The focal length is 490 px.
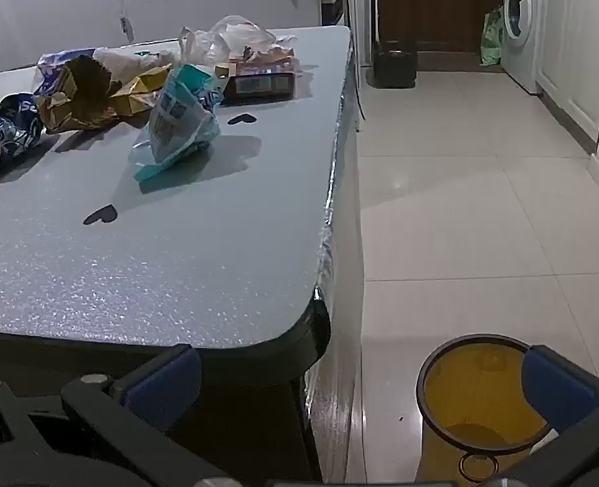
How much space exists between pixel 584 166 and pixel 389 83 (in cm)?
127.8

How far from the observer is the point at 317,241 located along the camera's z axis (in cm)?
27.7

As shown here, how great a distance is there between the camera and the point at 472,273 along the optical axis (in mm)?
1355

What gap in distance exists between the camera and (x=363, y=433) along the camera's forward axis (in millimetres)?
981

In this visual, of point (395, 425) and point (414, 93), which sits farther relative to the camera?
point (414, 93)

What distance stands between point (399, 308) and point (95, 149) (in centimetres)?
100.0

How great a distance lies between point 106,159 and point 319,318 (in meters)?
0.275

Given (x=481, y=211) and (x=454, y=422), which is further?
(x=481, y=211)

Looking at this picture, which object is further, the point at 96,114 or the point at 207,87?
the point at 96,114

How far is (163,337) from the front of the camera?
228 mm

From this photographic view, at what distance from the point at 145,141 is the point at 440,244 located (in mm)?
1216

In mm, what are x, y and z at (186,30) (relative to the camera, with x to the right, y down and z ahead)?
(-138, -247, 524)

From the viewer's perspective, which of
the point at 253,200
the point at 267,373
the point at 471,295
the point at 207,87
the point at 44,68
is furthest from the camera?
the point at 471,295

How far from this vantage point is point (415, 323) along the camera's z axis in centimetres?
122.7

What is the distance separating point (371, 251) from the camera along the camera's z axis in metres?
1.488

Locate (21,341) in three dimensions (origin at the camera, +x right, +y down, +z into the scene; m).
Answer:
(-0.157, 0.054, 0.237)

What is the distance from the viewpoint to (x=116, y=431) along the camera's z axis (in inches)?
3.07

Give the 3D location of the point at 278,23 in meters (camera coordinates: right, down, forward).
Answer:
(-0.073, -0.617, 1.275)

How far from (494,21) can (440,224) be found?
6.787 ft

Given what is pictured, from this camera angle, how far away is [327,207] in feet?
1.011

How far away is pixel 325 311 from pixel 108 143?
31.2 cm

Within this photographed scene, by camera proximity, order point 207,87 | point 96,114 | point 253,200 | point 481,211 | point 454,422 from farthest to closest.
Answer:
point 481,211
point 454,422
point 96,114
point 207,87
point 253,200

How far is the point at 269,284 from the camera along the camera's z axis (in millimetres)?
252
